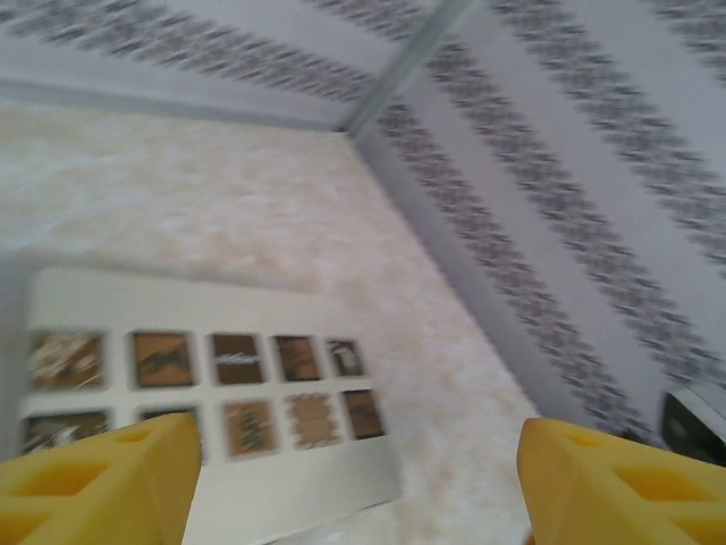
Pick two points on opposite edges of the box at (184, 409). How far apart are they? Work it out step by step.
Real size ≈ 24.1 cm
Opposite edges: (24, 399), (382, 423)
Size in pixels = √((382 − 24)² + (423 − 399)²) = 359 px
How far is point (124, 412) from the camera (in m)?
0.25
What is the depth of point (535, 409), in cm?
76.8
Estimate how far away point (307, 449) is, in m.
0.31
